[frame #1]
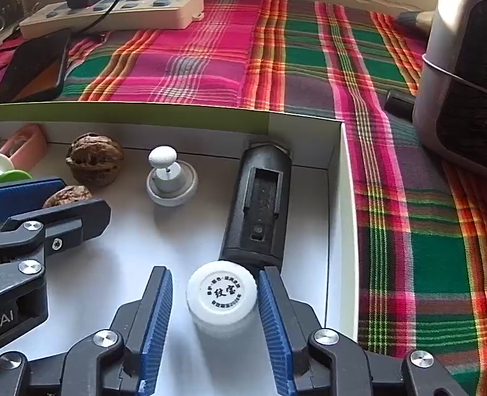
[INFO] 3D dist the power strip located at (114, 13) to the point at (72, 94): 5.6 in
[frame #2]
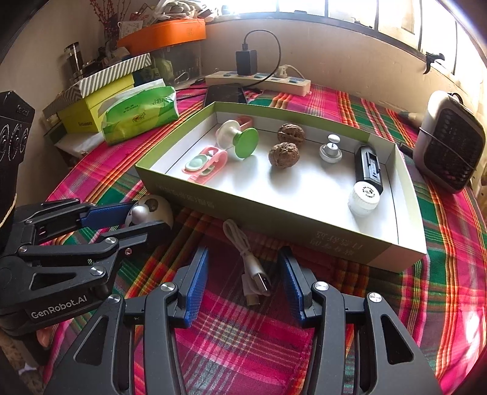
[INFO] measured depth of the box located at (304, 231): 4.4 in
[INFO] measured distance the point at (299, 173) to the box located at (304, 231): 3.2 in
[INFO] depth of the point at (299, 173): 6.9 in
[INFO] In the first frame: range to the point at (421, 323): 4.9 in
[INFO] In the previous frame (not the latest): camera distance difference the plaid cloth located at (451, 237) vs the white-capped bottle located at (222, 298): 1.6 in
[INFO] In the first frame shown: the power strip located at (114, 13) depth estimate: 11.8 in
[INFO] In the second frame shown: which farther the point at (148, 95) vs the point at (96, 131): The point at (96, 131)
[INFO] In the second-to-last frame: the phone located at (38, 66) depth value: 10.0 in
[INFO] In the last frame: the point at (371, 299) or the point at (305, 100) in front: The point at (371, 299)
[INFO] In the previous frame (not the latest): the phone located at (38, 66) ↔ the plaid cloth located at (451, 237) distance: 14.4 in
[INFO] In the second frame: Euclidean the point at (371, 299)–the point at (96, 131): 19.9 in
